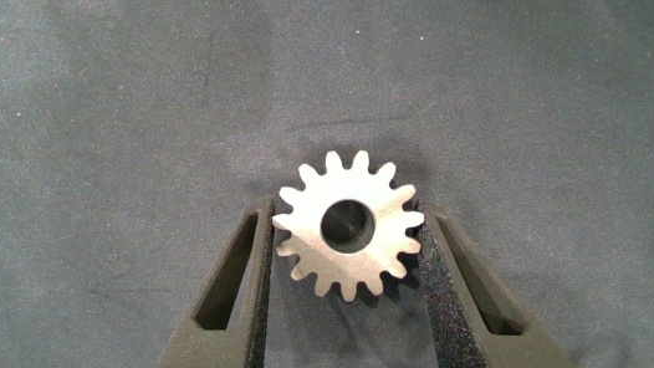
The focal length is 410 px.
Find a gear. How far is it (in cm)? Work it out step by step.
Location: (347, 256)
Endpoints: (281, 229), (422, 223)
Size in pixels = √((422 − 281)² + (229 − 223)²) = 141 px
Physical size ≈ 3.9 cm
Depth = focal length × physical size / size in pixels = 410 × 3.9 / 141 = 11.3 cm
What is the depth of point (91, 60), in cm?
13.1
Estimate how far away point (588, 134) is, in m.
0.134
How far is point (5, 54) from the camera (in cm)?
13.0
